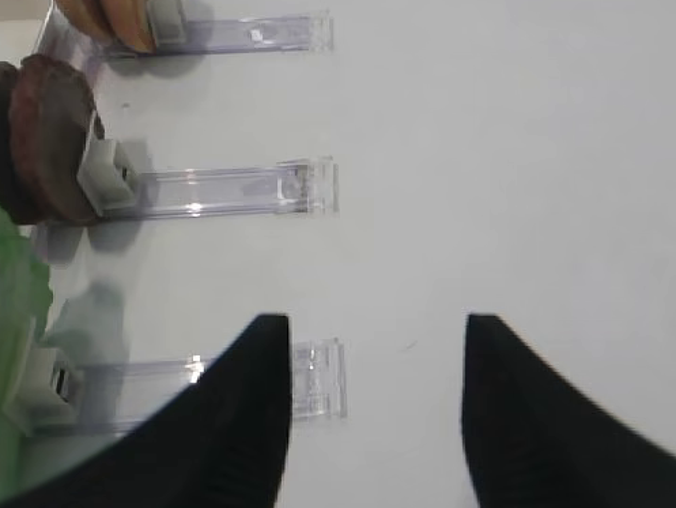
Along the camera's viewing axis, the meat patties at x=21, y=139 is 0.328 m out.
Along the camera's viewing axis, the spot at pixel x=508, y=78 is 0.453 m out.
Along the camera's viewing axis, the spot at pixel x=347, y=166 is 0.418 m out.
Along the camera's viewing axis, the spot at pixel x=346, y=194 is 0.406 m out.
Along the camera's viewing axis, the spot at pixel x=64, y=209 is 0.357 m out.
